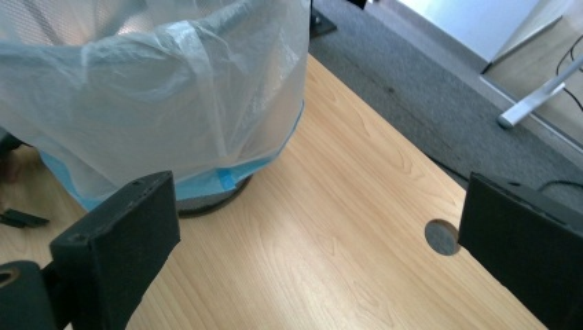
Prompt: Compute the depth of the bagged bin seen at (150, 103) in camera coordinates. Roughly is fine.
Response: Looks like 15 centimetres.

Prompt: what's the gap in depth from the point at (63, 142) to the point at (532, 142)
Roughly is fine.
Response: Just about 115 centimetres.

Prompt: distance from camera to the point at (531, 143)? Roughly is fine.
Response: Its depth is about 132 centimetres.

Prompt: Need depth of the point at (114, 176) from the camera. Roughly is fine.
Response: It's about 22 centimetres away.

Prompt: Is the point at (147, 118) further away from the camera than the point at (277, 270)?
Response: No.

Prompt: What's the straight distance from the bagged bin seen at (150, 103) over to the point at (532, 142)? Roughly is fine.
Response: Best guess: 164 centimetres.

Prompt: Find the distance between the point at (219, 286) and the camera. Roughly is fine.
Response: Close to 34 centimetres.

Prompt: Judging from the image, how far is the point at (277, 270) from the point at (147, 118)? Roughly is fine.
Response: About 25 centimetres apart.

